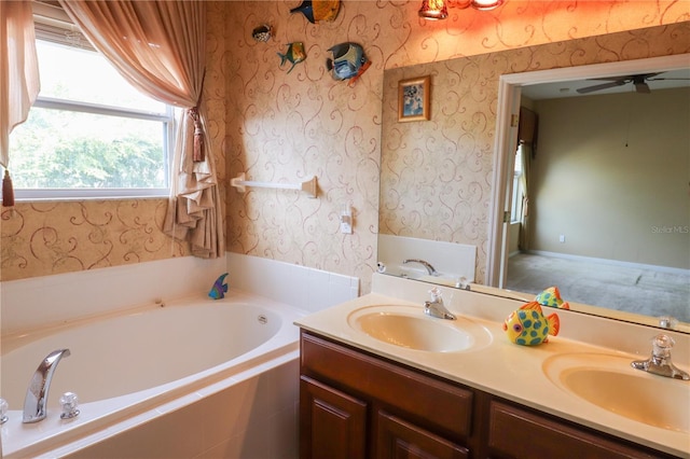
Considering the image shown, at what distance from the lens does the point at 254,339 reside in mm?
2387

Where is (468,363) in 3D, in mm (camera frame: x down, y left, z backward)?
(393, -362, -1162)

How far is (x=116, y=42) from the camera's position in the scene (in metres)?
2.01

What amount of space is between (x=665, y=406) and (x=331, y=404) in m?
0.98

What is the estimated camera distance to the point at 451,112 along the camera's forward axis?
166cm

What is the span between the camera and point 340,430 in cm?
138

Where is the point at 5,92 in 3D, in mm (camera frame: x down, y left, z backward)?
(-590, 1455, -1703)

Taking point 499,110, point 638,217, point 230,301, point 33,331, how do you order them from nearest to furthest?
point 638,217, point 499,110, point 33,331, point 230,301

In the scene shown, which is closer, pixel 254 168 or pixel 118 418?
pixel 118 418

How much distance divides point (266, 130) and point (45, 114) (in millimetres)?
1094

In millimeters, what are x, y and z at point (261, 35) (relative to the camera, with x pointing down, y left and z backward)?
(-1139, 489, -2322)

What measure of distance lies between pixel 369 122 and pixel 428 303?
0.91 m

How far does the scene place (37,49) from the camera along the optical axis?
1.91m

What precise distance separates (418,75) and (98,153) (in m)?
1.73

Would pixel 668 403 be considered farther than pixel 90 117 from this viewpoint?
No

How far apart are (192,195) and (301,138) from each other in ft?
2.44

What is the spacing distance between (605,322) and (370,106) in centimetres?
132

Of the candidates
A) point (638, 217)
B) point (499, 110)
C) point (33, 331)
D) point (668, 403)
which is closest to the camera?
point (668, 403)

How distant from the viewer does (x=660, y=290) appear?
4.17ft

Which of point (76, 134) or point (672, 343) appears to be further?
point (76, 134)

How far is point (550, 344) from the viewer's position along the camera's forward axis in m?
1.32

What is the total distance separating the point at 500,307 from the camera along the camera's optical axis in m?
1.52

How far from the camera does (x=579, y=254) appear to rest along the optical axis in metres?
1.41
